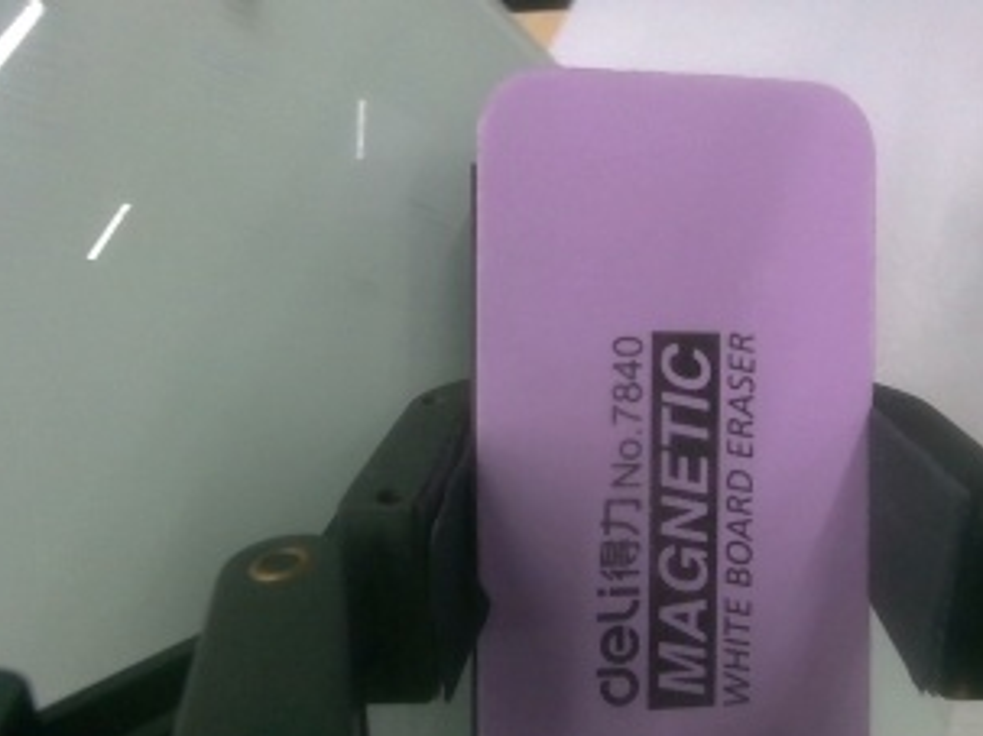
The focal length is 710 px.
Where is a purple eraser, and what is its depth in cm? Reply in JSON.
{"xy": [676, 186], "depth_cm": 8.8}
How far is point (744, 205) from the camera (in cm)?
8.9
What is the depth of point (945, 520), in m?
0.07
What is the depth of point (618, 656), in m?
0.09
